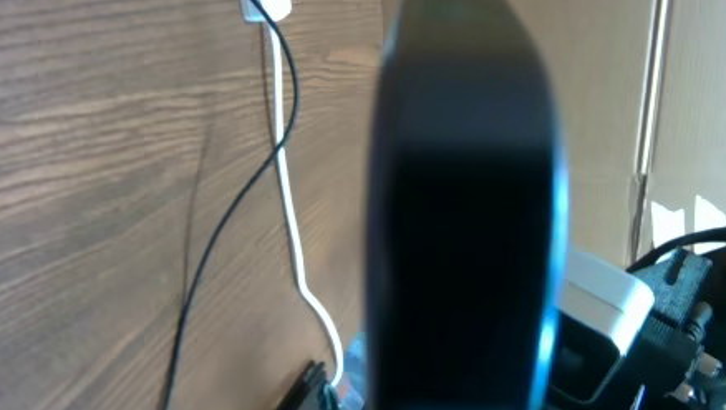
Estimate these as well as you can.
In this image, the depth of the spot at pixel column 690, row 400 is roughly 23.0 centimetres.
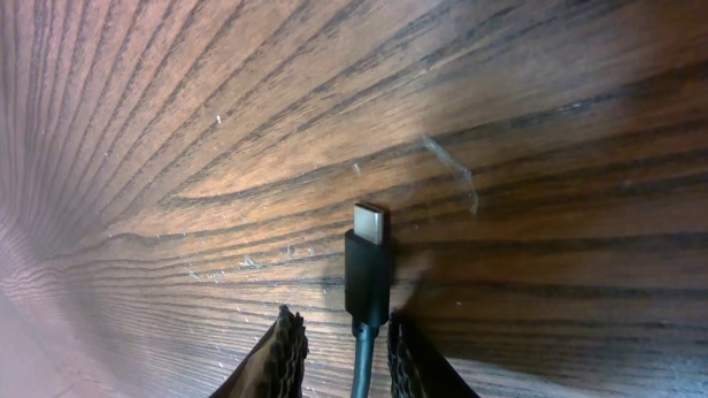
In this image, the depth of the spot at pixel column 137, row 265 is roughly 18.9 centimetres.
